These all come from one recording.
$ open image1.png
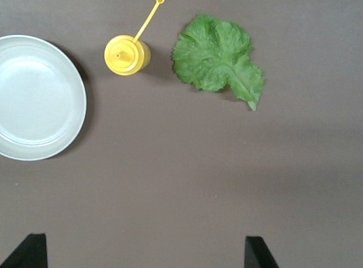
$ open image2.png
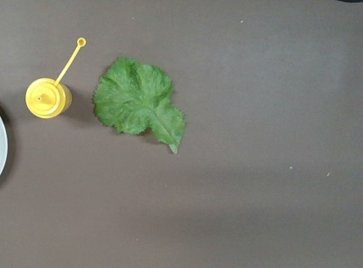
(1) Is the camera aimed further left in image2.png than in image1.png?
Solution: no
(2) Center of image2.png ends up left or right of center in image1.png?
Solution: right
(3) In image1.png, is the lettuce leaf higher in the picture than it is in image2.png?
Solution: yes
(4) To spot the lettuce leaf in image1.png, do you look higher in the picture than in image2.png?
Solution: yes
